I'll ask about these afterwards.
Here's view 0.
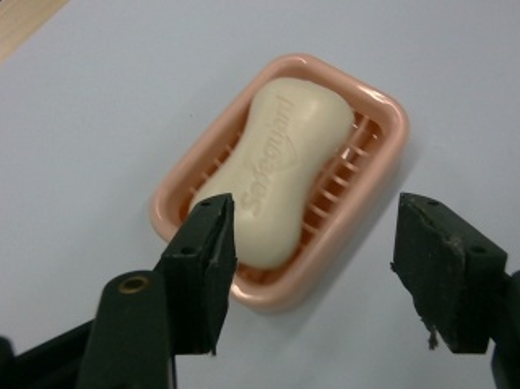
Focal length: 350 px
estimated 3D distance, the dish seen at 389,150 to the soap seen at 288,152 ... 48 millimeters
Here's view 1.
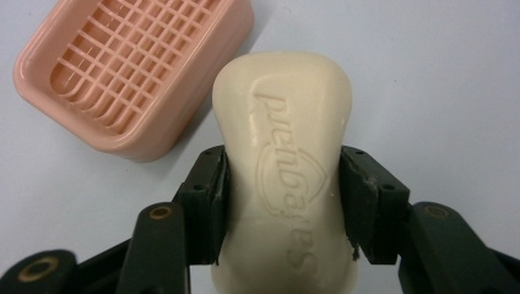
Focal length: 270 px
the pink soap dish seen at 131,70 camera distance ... 155 millimeters
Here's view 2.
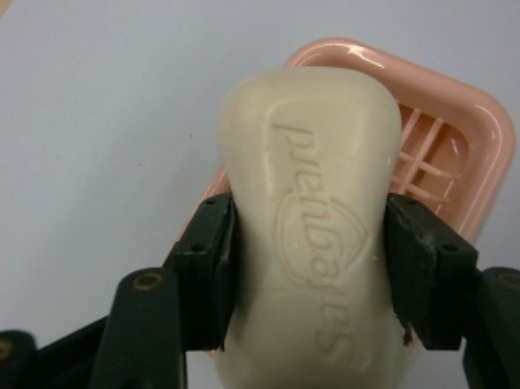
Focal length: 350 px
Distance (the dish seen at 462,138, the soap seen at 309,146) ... 77 millimeters
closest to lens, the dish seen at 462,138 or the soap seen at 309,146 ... the soap
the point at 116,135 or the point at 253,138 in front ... the point at 253,138
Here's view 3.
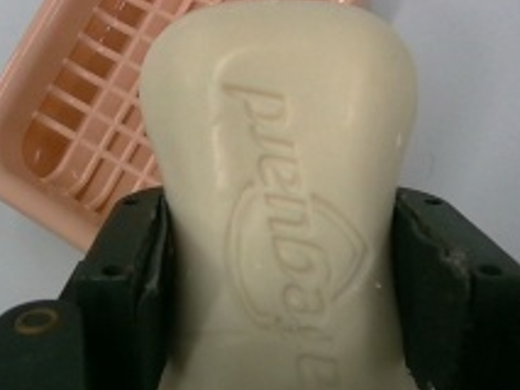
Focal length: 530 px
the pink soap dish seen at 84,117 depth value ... 172 millimeters
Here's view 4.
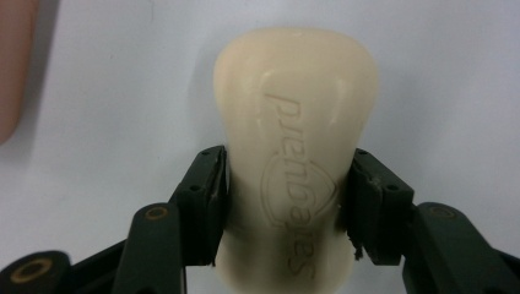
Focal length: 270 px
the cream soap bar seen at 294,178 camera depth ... 70 millimeters
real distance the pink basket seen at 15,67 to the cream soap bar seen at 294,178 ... 108 millimeters
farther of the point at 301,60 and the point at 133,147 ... the point at 133,147
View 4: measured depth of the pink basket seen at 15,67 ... 96 millimeters
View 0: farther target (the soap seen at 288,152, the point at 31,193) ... the point at 31,193
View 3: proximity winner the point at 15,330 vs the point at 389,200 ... the point at 15,330
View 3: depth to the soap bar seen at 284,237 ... 79 millimeters
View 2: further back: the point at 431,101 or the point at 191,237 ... the point at 431,101
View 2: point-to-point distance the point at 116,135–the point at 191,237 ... 132 millimeters
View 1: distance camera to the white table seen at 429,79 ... 153 millimeters
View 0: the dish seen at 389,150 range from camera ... 163 millimeters
